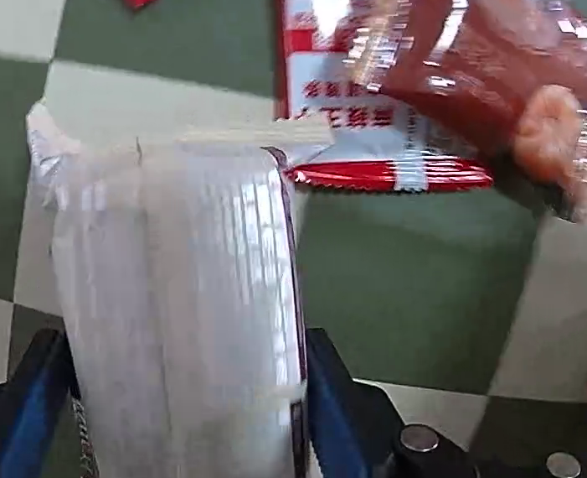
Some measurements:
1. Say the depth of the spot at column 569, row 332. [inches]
About 5.6 inches.
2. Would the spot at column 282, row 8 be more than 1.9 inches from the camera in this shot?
Yes
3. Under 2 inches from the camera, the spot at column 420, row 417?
No
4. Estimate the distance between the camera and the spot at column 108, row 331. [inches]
I'd estimate 3.7 inches.
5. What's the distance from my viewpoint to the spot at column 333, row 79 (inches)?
The depth is 4.7 inches.
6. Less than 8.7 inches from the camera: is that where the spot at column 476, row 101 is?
Yes
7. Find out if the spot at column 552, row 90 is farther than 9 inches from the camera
No
